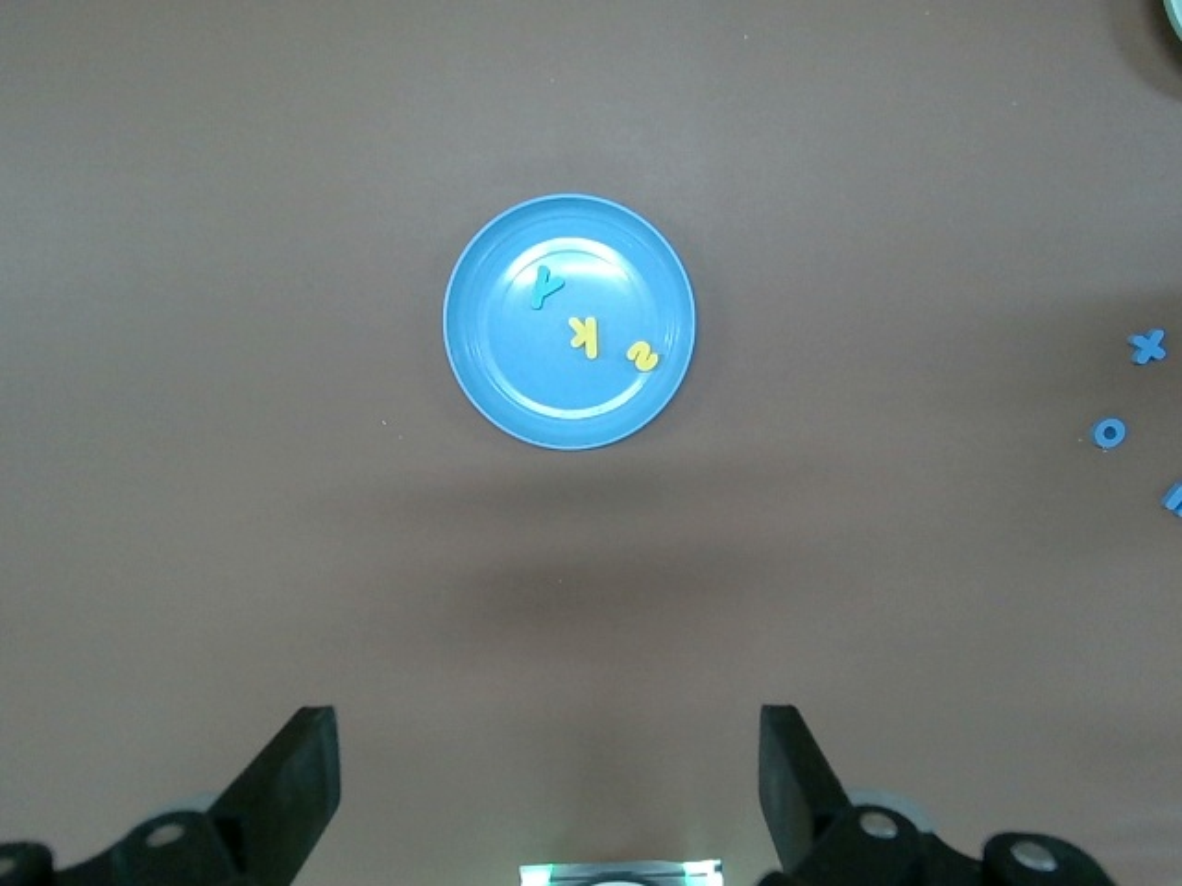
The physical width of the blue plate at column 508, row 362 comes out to 20 cm.
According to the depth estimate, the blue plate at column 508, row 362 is 58 cm from the camera.
